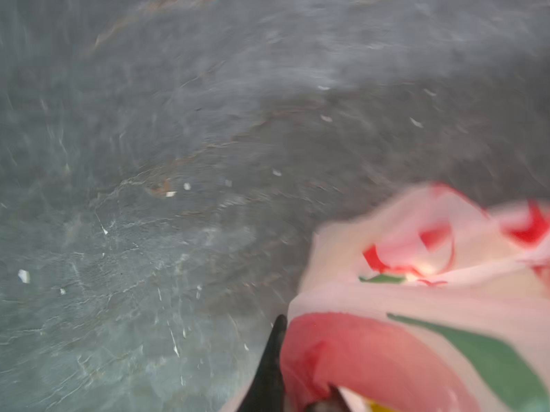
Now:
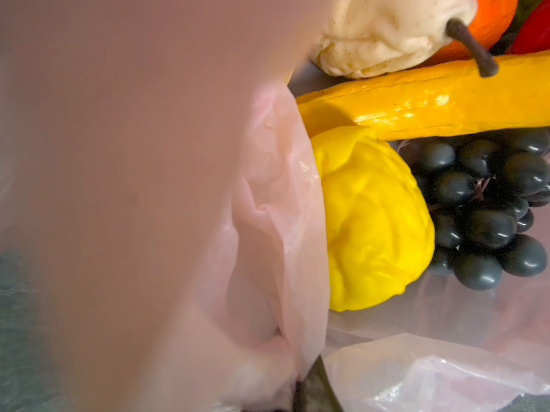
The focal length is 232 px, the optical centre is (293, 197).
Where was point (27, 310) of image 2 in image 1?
out of view
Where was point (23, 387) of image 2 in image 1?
out of view
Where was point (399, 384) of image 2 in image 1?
out of view
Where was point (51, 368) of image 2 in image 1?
out of view
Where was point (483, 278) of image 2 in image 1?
out of view
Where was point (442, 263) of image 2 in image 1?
out of view
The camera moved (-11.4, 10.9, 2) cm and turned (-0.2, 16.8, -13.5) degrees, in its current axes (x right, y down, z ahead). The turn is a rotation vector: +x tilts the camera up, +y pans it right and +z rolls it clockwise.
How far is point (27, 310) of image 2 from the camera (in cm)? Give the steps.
Same point in image 1: out of view, so can't triangulate
Depth by eye ≈ 9.6 cm
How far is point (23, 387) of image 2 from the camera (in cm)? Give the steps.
Same point in image 1: out of view, so can't triangulate
Depth by eye ≈ 9.5 cm
